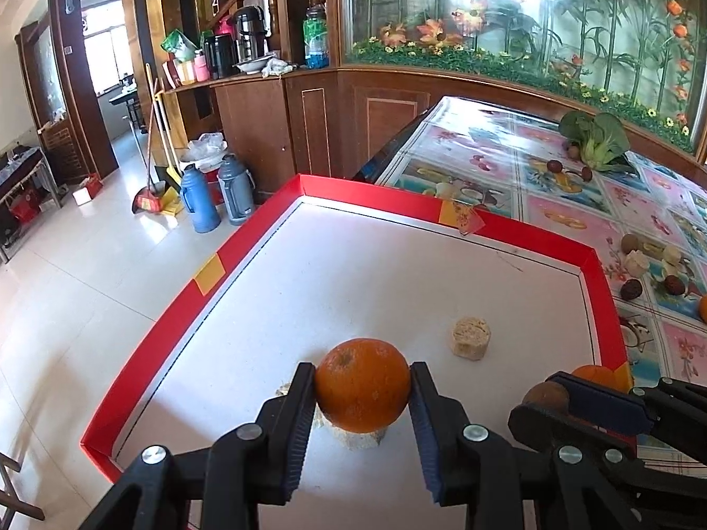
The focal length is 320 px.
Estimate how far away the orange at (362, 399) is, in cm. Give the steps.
Real size: about 3.3 cm
Edges: (362, 338), (362, 433)
Size in pixels = 433 - 338 = 95 px
Distance from the camera = focal length * real size / size in pixels = 320 * 3.3 / 95 = 11.1 cm
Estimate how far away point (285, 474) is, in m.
0.067
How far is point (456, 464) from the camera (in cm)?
6.9
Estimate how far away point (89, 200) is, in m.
2.022
